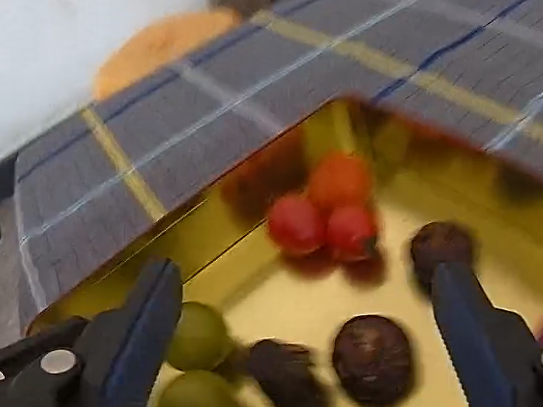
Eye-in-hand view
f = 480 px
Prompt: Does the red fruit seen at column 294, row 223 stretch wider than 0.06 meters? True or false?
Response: False.

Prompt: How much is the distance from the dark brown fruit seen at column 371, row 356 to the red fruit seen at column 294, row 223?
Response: 0.088 meters.

